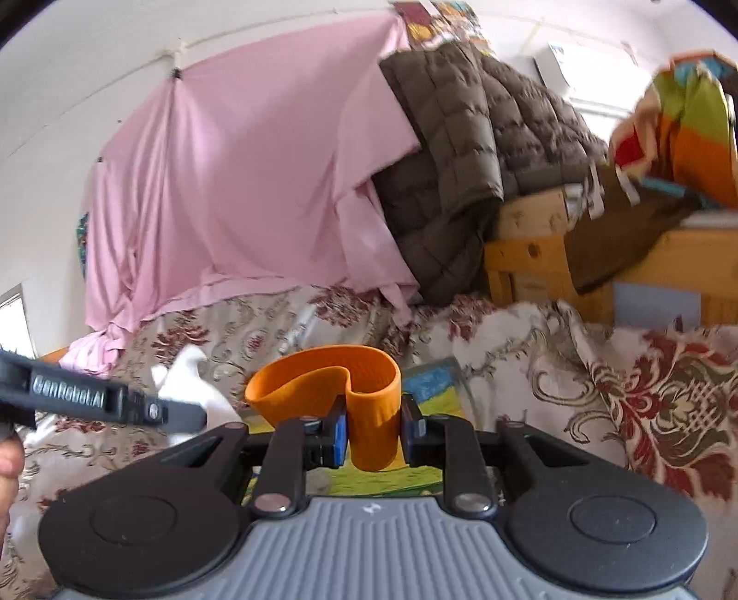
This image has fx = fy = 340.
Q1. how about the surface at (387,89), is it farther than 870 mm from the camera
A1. No.

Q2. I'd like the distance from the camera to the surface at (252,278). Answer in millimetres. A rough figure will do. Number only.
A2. 833

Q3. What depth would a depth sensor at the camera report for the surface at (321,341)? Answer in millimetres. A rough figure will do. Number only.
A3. 606

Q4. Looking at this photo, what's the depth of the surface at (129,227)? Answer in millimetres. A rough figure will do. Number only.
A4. 949

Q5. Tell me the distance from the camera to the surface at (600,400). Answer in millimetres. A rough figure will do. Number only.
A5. 209

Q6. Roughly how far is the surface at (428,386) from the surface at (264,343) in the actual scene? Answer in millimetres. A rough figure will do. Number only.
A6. 335

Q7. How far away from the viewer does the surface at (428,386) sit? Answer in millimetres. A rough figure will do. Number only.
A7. 433

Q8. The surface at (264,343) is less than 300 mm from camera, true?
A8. No.

